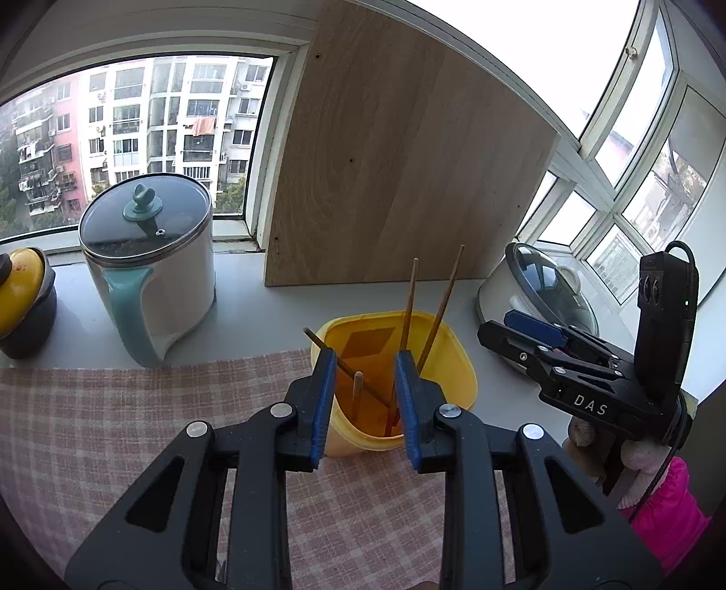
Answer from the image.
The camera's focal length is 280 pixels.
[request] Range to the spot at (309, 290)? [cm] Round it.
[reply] 44 cm
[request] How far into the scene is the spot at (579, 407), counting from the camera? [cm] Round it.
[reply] 10 cm
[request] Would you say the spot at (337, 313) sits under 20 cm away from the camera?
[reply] Nope
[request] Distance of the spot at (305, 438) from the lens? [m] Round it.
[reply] 0.07 m
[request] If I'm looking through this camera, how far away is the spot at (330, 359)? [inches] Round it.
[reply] 4 in
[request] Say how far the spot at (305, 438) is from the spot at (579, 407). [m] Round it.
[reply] 0.14 m
